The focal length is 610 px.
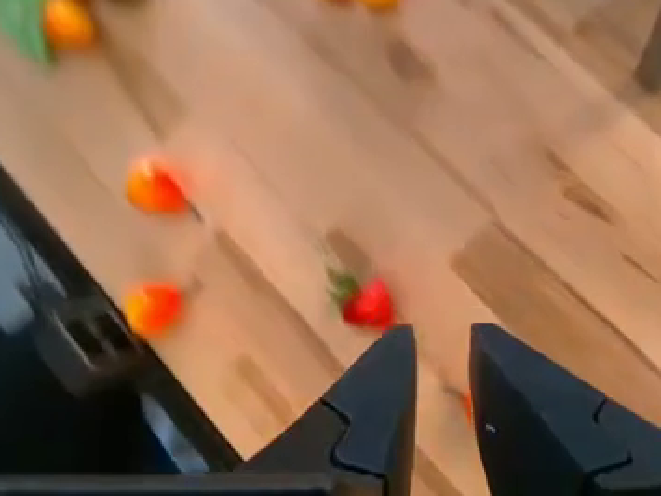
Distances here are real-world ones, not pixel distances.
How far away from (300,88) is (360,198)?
0.259 ft

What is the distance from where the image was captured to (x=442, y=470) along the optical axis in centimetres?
34.9

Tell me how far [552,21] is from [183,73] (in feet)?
0.77

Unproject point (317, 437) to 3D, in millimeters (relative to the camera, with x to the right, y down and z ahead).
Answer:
(-1, 20, 66)

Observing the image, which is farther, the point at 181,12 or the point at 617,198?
the point at 181,12

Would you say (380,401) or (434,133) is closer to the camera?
(380,401)

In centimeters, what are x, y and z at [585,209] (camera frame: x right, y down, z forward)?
(14.0, -2.1, 31.9)

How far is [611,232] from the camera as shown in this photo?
31.4 centimetres

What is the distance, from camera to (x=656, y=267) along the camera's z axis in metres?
0.31

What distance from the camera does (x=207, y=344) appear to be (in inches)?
15.87

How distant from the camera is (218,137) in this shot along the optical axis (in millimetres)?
398

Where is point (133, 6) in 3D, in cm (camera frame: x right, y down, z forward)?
(-13.2, -16.3, 42.0)

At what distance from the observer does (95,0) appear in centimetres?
43.0

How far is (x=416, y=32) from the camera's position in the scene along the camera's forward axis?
1.154 feet

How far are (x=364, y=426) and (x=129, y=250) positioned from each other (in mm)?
381

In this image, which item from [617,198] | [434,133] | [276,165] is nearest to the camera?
[617,198]

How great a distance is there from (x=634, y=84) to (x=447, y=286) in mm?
150

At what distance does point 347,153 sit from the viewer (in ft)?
1.21

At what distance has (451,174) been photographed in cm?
34.5

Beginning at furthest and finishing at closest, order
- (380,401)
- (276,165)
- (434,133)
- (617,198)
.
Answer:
1. (276,165)
2. (434,133)
3. (617,198)
4. (380,401)

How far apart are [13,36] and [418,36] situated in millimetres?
282

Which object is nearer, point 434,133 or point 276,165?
point 434,133

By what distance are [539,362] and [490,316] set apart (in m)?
0.26
